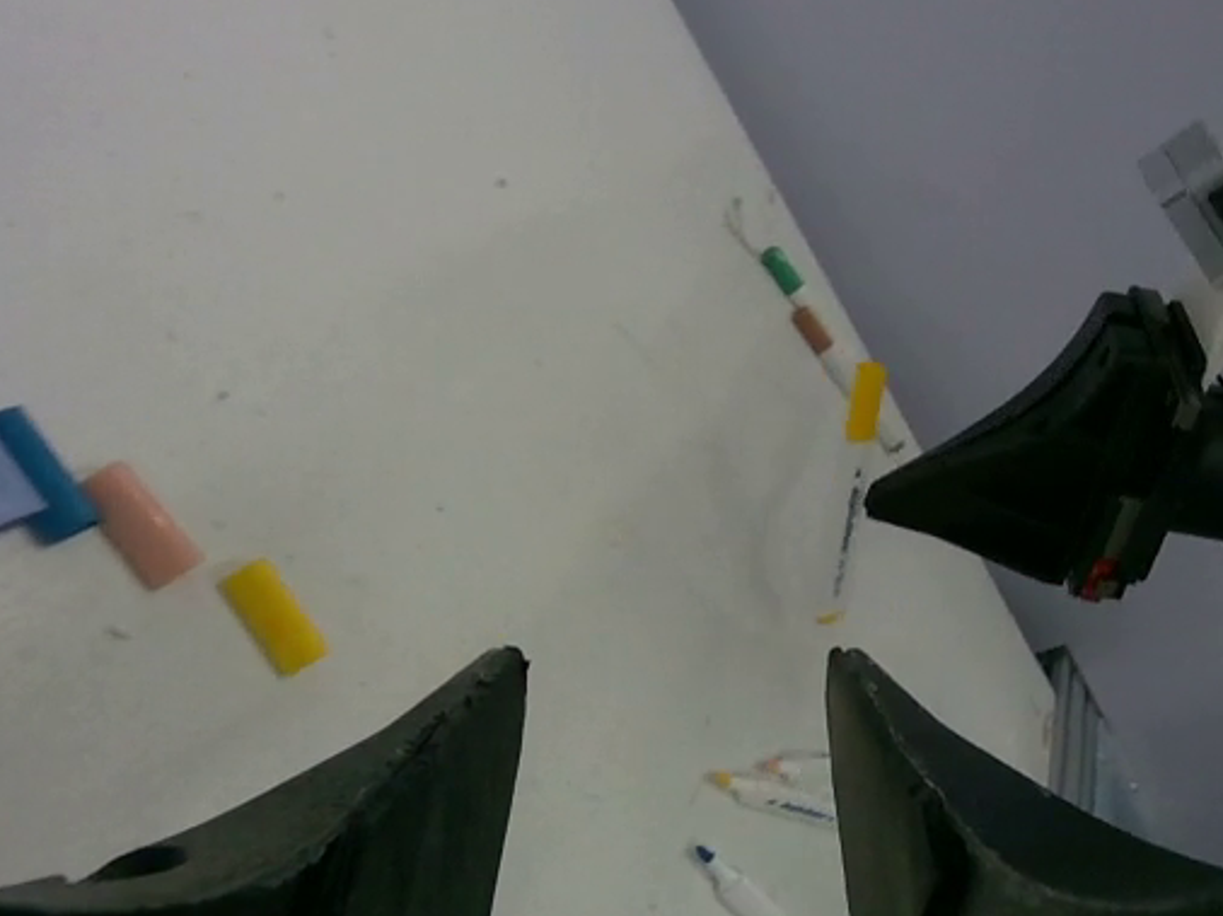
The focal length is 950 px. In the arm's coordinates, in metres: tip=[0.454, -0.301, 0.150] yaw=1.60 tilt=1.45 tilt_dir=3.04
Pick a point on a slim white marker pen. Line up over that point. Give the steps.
Slim white marker pen: pixel (738, 895)
Going straight down, the gripper lands at: (253, 807)
Offset right in the image ≈ 0.194 m
Offset up in the image ≈ 0.004 m
Image right, in the arm's axes = (cos(yaw), sin(yaw)) = (cos(1.60), sin(1.60)) = (-0.029, 1.000)
Image up, in the arm's axes = (-sin(yaw), cos(yaw)) = (-1.000, -0.029)
Move = offset right × image right + offset up × image up = 0.194 × (-0.029, 1.000) + 0.004 × (-1.000, -0.029) = (-0.010, 0.194) m
Target = tip + move = (0.454, -0.301) + (-0.010, 0.194) = (0.444, -0.107) m
Distance to move = √((-0.010)² + 0.194²) = 0.194 m
Lined up before moving (within 0.02 m)? 0.194 ≥ 0.02, so no
